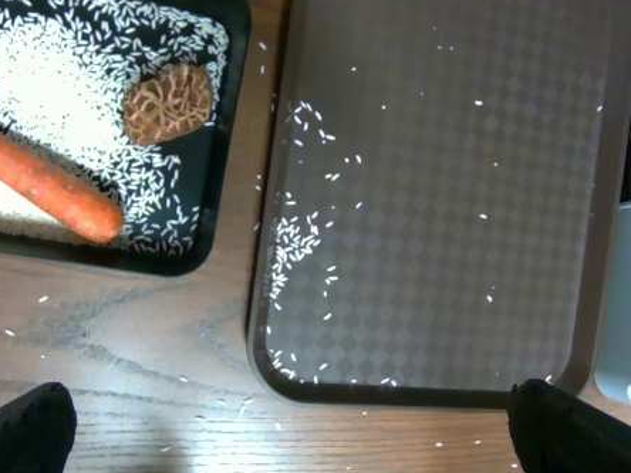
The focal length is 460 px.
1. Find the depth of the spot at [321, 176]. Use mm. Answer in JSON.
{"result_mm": 340}
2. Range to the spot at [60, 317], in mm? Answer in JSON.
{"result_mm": 294}
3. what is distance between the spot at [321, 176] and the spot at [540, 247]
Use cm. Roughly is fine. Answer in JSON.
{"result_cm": 20}
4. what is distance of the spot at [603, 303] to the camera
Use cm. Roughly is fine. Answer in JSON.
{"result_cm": 41}
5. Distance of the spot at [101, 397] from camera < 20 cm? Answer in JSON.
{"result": false}
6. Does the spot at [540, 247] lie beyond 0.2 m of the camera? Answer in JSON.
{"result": true}
